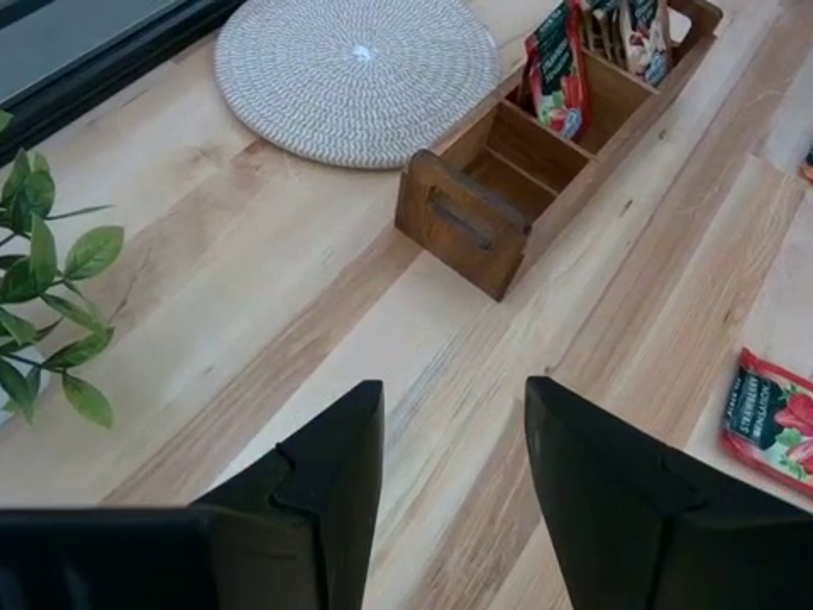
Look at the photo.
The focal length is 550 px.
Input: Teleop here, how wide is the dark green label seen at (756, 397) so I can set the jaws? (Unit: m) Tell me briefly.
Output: About 0.026 metres across.
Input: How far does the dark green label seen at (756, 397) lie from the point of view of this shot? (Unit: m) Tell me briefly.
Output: About 0.296 metres from the camera.
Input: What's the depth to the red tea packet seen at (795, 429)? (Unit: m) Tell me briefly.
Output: Approximately 0.289 metres.
